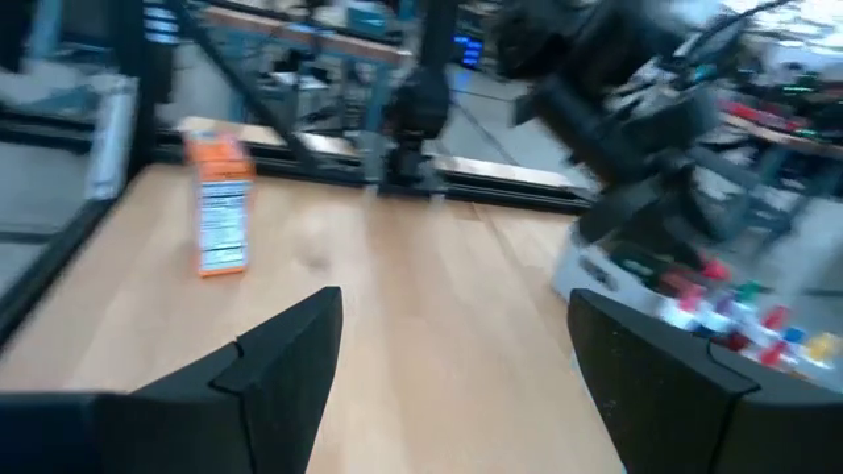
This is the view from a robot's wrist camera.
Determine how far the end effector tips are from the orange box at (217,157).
About 32.6 cm from the orange box at (217,157).

